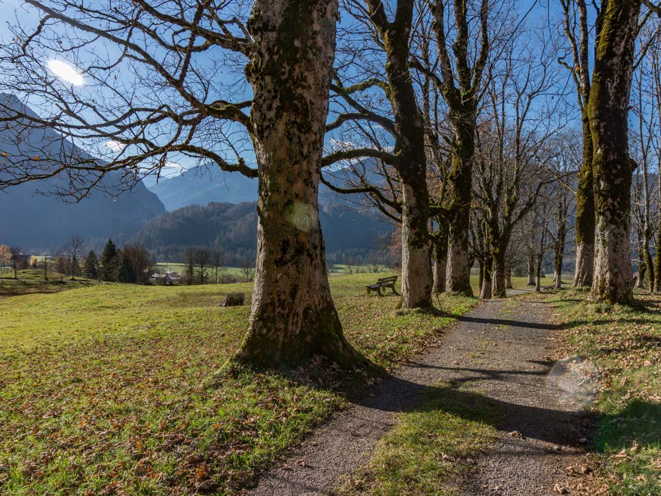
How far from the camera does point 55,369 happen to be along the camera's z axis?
9.80m

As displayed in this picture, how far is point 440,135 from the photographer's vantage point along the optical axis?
15172mm

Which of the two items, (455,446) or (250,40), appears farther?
(250,40)

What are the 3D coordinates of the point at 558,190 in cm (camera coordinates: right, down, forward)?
(1729, -434, 2777)

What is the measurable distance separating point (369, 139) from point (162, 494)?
42.6 ft

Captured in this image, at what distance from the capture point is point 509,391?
5465 mm

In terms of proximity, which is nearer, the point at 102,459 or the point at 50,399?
the point at 102,459

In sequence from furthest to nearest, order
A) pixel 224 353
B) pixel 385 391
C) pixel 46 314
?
1. pixel 46 314
2. pixel 224 353
3. pixel 385 391

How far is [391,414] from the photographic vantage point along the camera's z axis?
490cm

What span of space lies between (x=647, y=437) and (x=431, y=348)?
4599mm

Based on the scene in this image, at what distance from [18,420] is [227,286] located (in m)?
42.0

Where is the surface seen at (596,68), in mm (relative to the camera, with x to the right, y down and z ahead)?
(7144, -4819, 9820)

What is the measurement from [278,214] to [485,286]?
1725 centimetres

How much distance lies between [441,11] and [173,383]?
50.0 feet

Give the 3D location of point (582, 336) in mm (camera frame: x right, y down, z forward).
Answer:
(5355, 1888, 7766)

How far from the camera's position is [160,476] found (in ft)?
11.3

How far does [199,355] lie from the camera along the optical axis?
9.23m

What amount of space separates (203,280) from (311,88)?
78708 millimetres

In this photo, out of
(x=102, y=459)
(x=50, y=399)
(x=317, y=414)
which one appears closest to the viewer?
(x=102, y=459)

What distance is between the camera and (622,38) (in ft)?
30.5

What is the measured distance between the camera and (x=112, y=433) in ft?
14.3

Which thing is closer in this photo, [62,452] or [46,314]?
[62,452]

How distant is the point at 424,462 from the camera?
3.67 meters
